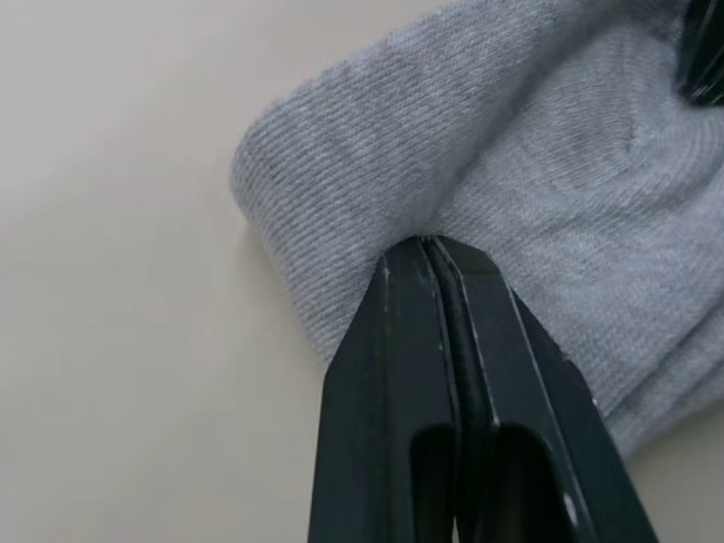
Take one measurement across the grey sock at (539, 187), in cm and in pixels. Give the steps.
Real size ≈ 8.0 cm
Endpoints: (441, 8), (669, 424)
Apparent size = √((669 - 441)² + (424 - 8)²) = 474 px
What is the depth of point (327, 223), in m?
0.09
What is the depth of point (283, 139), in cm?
8.6
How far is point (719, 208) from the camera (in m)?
0.10
